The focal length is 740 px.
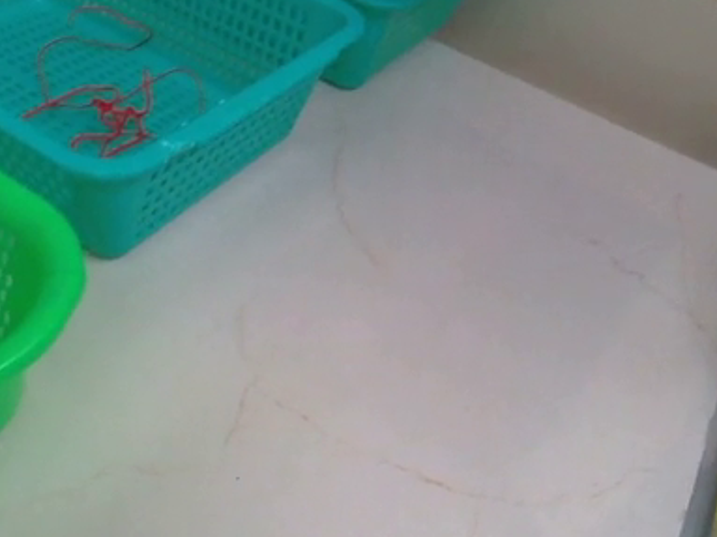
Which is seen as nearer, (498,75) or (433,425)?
(433,425)

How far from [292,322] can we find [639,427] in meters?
0.211

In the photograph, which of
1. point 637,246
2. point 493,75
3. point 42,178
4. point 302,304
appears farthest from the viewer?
point 493,75

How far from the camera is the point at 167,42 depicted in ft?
1.949

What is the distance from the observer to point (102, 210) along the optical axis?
0.392 meters

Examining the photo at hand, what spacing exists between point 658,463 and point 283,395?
0.213 metres

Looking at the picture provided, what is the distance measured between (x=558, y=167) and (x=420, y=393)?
0.275 meters

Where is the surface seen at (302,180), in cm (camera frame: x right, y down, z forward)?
(-4.1, -6.4, 53.2)

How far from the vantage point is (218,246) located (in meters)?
0.471

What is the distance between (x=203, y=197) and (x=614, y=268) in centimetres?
29.5

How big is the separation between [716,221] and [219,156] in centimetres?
40.0

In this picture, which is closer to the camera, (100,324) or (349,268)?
(100,324)

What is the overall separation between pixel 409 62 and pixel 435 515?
1.450 ft

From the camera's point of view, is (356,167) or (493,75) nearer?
(356,167)

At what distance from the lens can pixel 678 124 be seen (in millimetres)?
718

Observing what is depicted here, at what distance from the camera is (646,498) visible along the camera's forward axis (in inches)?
15.90

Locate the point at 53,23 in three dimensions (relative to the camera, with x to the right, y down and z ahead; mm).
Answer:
(-262, -210, 611)

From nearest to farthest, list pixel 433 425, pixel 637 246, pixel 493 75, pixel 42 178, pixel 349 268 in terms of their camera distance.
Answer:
1. pixel 42 178
2. pixel 433 425
3. pixel 349 268
4. pixel 637 246
5. pixel 493 75

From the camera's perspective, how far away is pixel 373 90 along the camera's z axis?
2.090 ft

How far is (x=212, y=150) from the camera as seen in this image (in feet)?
1.460

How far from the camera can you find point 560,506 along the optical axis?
1.283 ft

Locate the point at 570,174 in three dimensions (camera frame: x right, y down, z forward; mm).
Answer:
(173, -77, 603)

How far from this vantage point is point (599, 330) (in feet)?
1.593
